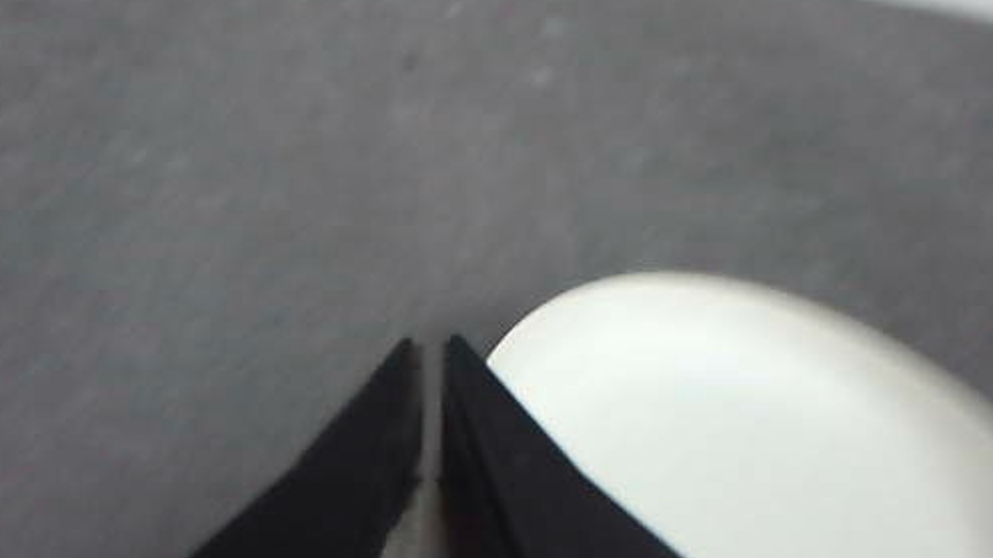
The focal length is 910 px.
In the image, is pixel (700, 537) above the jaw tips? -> No.
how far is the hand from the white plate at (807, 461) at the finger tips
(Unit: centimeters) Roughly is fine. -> 23 cm.
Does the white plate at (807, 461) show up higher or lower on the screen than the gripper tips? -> Lower.
